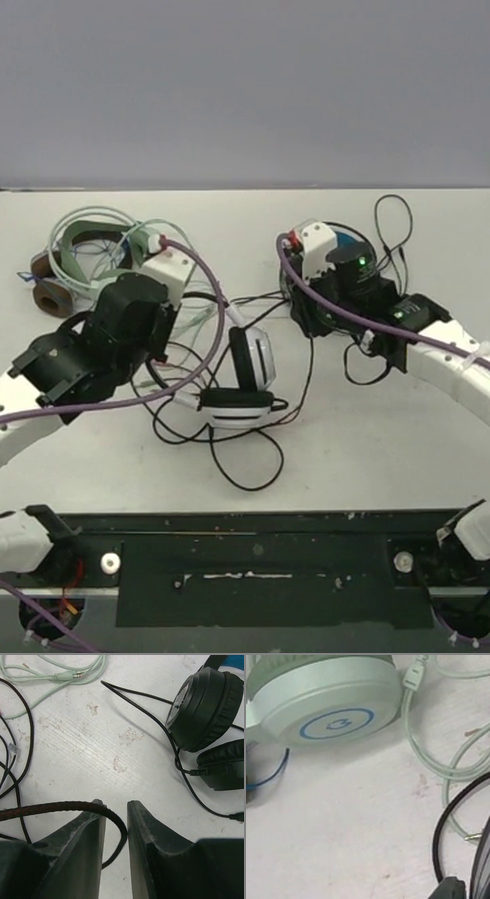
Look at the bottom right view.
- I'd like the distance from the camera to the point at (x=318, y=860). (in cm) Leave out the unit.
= 43.3
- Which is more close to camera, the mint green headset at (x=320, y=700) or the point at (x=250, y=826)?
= mint green headset at (x=320, y=700)
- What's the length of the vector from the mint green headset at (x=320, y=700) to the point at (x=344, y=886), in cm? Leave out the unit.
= 14.6
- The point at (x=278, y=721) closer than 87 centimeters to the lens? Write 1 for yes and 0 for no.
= 1
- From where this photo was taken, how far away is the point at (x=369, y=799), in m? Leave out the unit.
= 0.424
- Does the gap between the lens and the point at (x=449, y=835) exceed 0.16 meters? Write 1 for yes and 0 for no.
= 1
